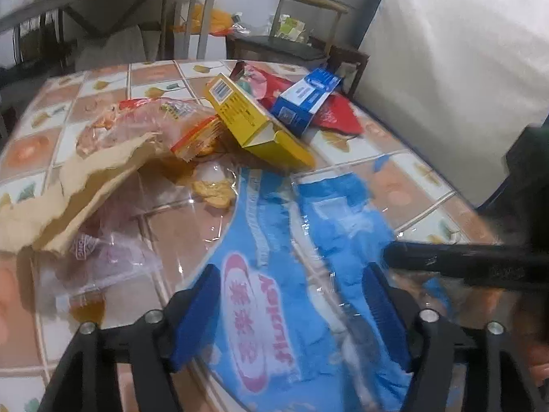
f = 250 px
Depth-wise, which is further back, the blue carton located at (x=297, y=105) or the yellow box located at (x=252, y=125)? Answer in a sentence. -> Ranking the blue carton located at (x=297, y=105) and the yellow box located at (x=252, y=125) by depth, the farther comes out as the blue carton.
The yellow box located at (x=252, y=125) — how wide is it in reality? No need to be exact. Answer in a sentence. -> The width across the yellow box located at (x=252, y=125) works out to 0.04 m.
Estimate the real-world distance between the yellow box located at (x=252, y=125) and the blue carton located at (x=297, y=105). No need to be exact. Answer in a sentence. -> The Euclidean distance from the yellow box located at (x=252, y=125) to the blue carton located at (x=297, y=105) measures 0.10 m.
